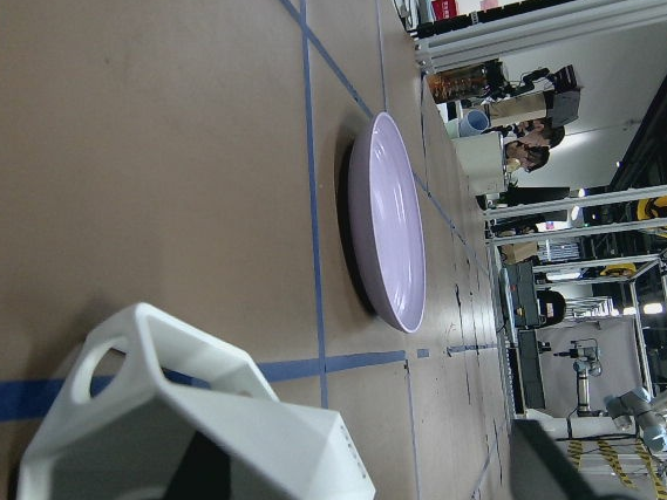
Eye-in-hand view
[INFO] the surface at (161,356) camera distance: 18.7 cm.
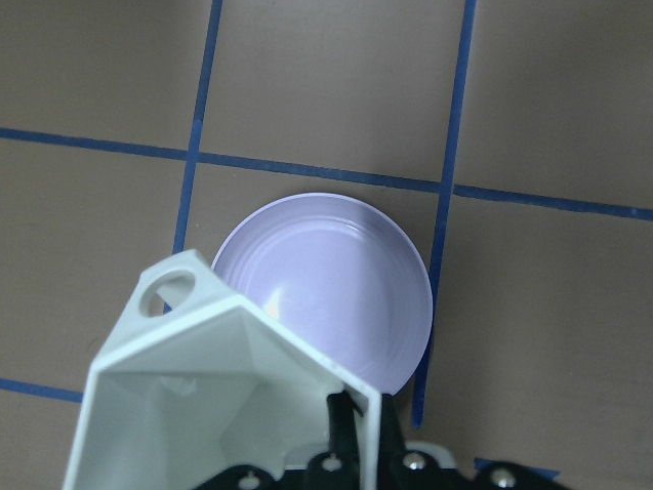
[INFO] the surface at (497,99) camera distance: 43.8 cm.
